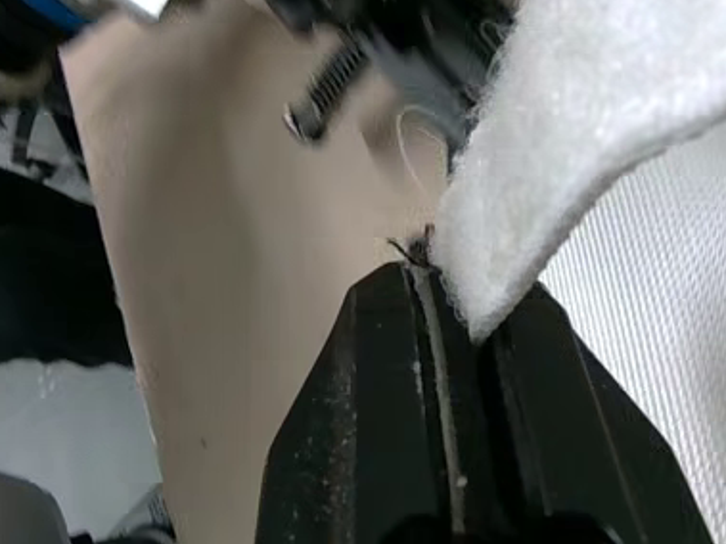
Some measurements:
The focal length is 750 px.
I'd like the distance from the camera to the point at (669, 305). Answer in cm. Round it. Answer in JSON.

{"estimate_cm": 18}

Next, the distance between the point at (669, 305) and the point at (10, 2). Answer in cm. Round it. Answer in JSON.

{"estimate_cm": 22}

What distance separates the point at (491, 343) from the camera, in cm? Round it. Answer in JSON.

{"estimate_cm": 7}

